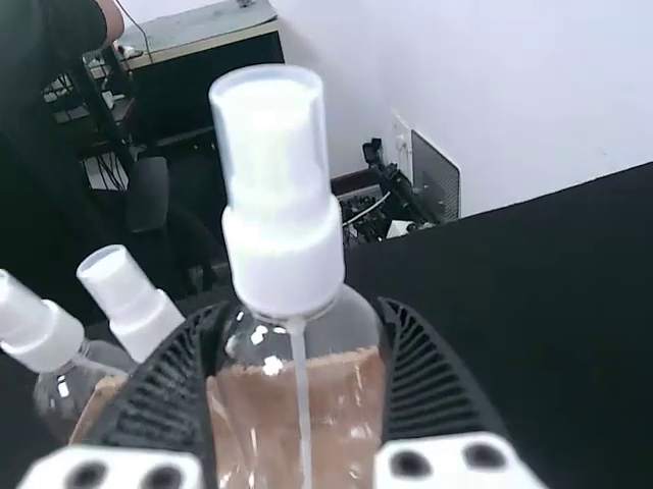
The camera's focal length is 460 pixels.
does point (651, 282) sit closer to the lens than point (51, 288) does
[A] No
[B] Yes

B

Tell me: point (295, 275) or point (64, 148), which is nearer the camera?
[A] point (64, 148)
[B] point (295, 275)

B

How far does point (64, 148) sit from point (538, 469)?
[A] 644 millimetres
[B] 306 millimetres

A

Point (396, 473) or point (143, 247): which one is nearer the camera?
[A] point (396, 473)
[B] point (143, 247)

A

If I'm looking through this camera, how far away is point (538, 469)?
[A] 371 millimetres
[B] 214 millimetres
[C] 642 millimetres

B

Report the point-to-point distance between point (143, 247) and point (651, 282).
[A] 677 millimetres
[B] 343 millimetres

A

Give an estimate of the distance between point (396, 473) and point (51, 288).
[A] 713 millimetres
[B] 7330 millimetres
[C] 1550 millimetres
[D] 3370 millimetres

A

